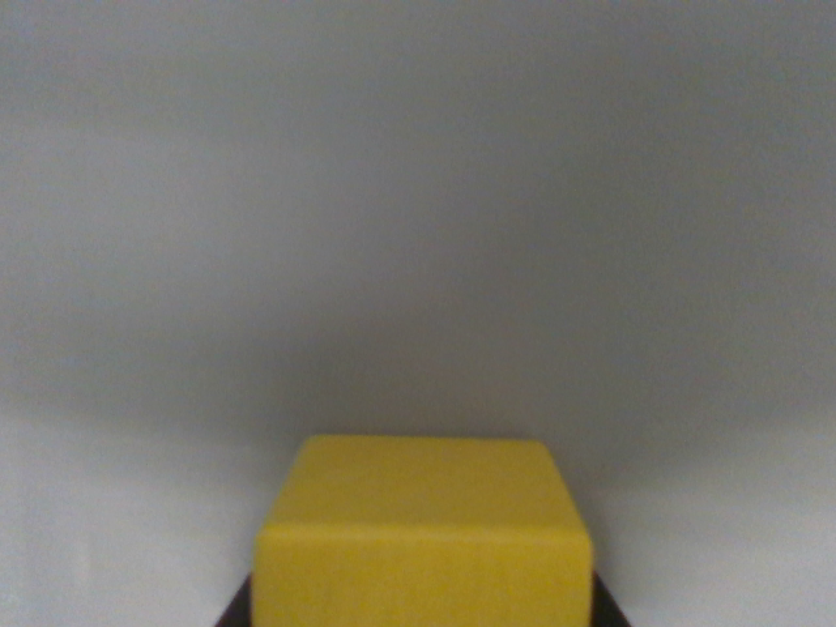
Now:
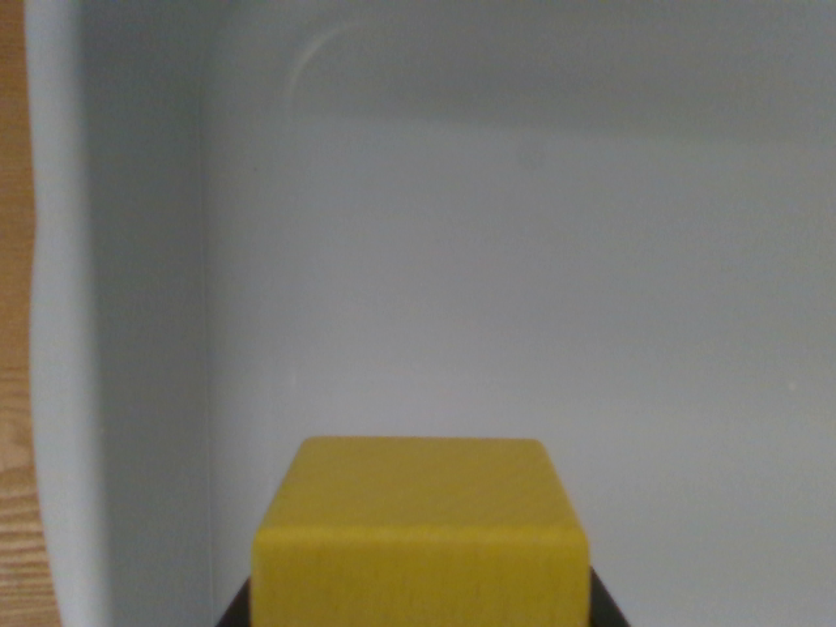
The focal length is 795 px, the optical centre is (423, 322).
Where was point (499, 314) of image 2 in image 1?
[624, 403]
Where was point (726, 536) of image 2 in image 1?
out of view
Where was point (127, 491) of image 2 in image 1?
out of view
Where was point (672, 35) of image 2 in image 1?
out of view
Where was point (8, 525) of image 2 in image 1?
out of view
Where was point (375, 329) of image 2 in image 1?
[294, 440]
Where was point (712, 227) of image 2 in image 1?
out of view
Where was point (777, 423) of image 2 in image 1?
out of view
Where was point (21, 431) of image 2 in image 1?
out of view
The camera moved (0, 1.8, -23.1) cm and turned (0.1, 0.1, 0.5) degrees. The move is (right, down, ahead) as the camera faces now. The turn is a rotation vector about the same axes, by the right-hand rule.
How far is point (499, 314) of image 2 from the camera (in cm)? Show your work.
In image 1: (624, 403)
Lens distortion: small
Without the rotation = (624, 403) rotated by (-0.1, -0.1, -0.5) degrees = (623, 403)
Parallax in x = 623 - 499 = 124 px
Pixels from centre = 623 - 423 = 200 px
Depth = (focal length * move right - pixels from centre * move ahead) / parallax = (795 * 0 - 200 * (-23.1)) / 124 = (0 - (-4620)) / 124 = 4620 / 124 = 37.3 cm
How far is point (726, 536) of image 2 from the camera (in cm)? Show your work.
In image 1: out of view, so can't triangulate
Depth by eye ~ 38.3 cm
